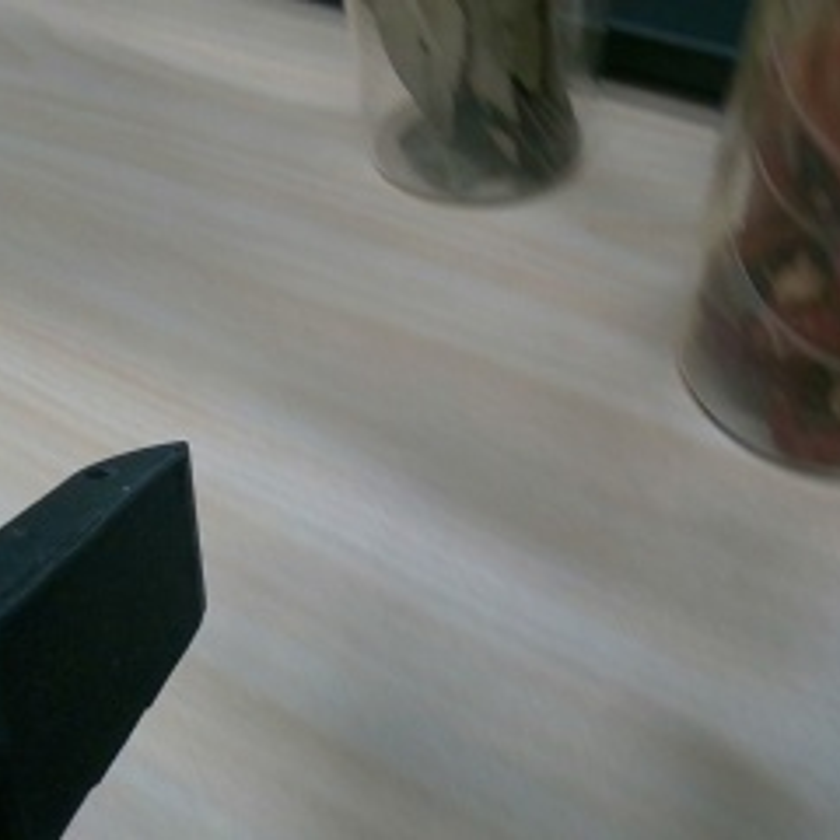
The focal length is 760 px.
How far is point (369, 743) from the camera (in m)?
0.119
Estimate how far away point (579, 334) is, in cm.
17.3
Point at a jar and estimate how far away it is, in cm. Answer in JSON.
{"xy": [474, 64], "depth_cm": 17.6}
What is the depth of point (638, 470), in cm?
15.0
